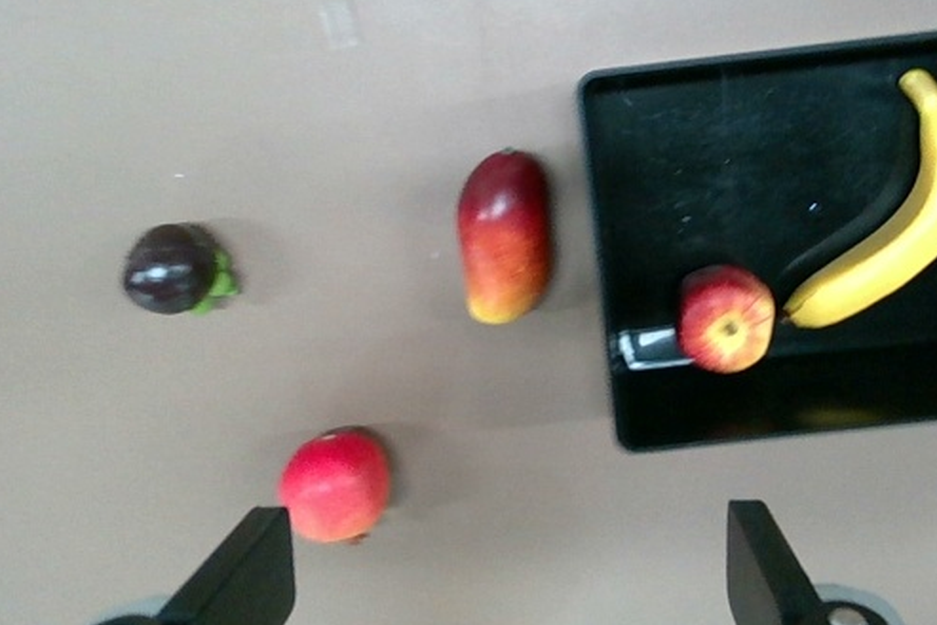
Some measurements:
In this photo, the way the round red fruit at column 333, row 485 must go, left or right, to reach the dark purple fruit at column 175, row 270 is left.
Toward the dark purple fruit at column 175, row 270, the round red fruit at column 333, row 485 must move in the image in this vertical direction: up.
Vertical direction in the photo, the box at column 861, row 415 to the dark purple fruit at column 175, row 270: up.
For the box at column 861, row 415 to get to the round red fruit at column 333, row 485, it must be dragged across the image to the left.
